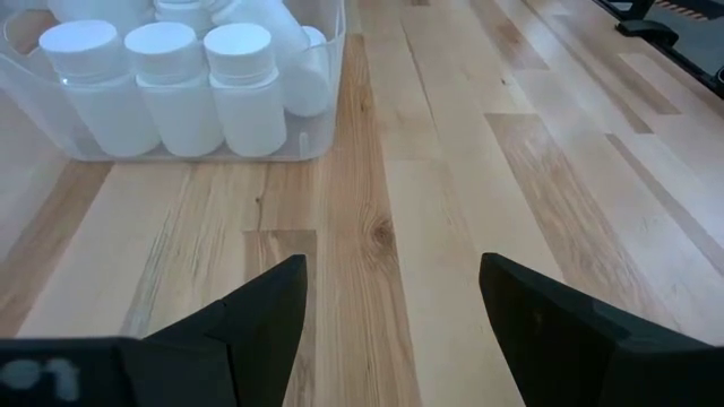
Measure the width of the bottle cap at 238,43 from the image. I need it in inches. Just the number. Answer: 1.3
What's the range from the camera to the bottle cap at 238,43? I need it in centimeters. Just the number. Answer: 19.2
